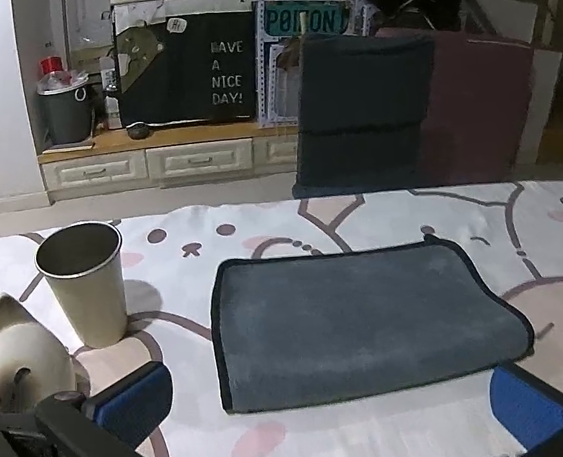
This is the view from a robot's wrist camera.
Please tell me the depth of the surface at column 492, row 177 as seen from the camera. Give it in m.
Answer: 2.26
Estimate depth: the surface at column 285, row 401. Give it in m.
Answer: 0.38
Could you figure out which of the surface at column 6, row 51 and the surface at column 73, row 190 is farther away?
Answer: surface at column 73, row 190
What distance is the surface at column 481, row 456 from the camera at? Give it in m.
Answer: 0.34
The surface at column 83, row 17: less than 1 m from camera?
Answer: no
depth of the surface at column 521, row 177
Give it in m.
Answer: 2.34
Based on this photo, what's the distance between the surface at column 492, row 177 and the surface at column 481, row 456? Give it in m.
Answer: 2.17
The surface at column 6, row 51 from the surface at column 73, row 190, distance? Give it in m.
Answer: 0.73
